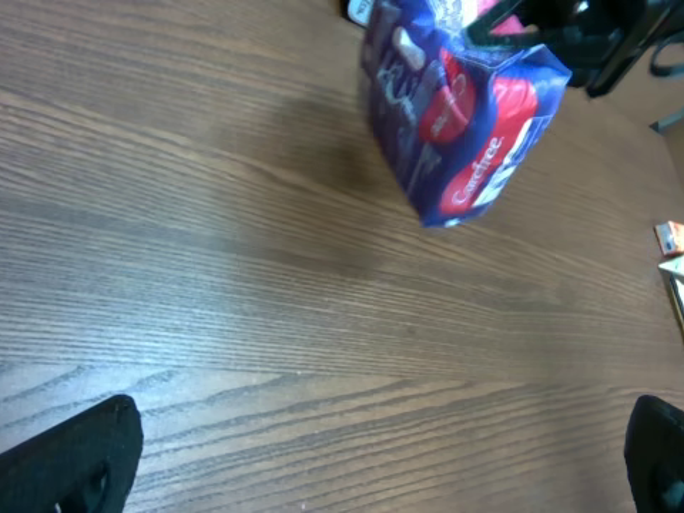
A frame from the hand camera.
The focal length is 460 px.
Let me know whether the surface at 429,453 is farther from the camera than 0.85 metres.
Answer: Nope.
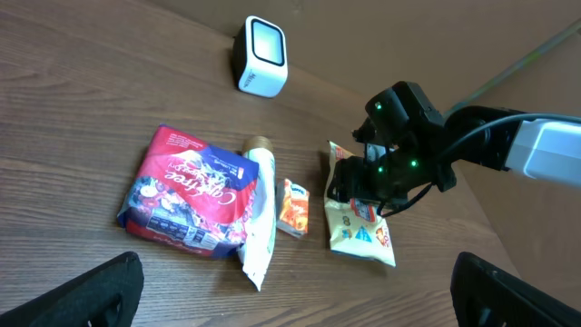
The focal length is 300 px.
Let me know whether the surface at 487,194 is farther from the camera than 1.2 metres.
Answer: Nope.
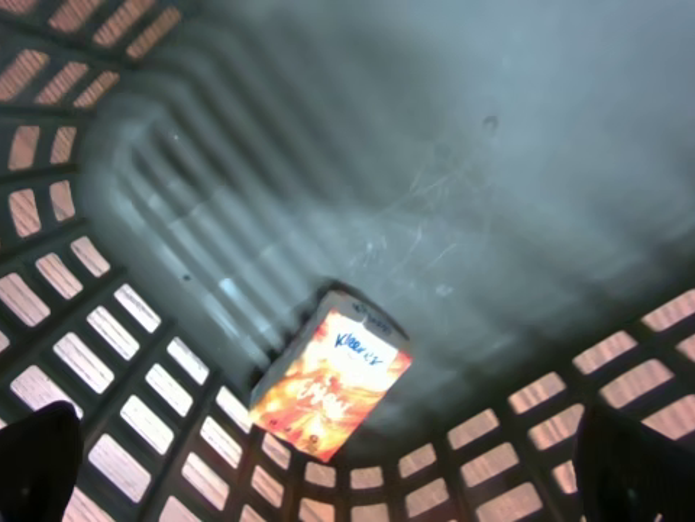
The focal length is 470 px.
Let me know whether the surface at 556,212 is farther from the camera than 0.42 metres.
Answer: Nope.
